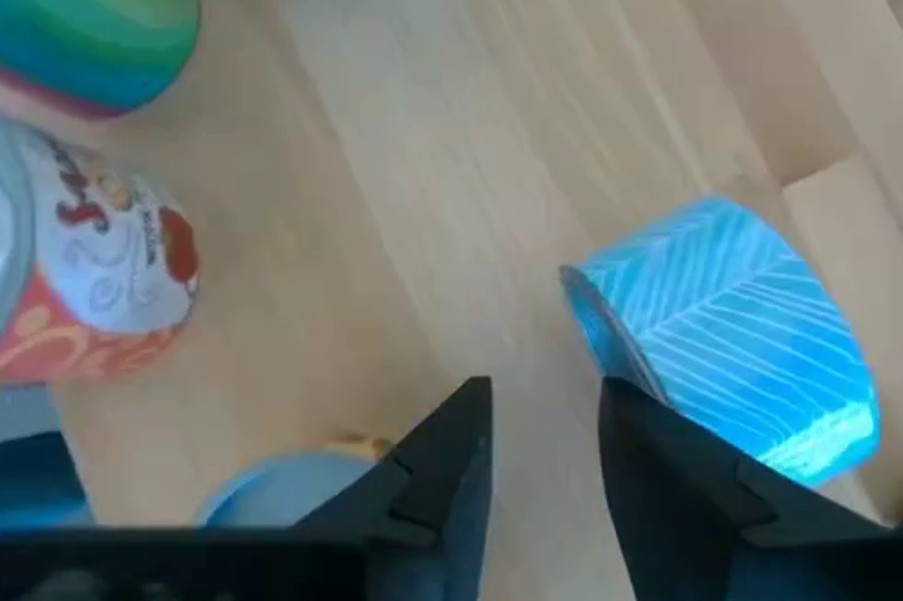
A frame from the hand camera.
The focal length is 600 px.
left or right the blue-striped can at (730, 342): right
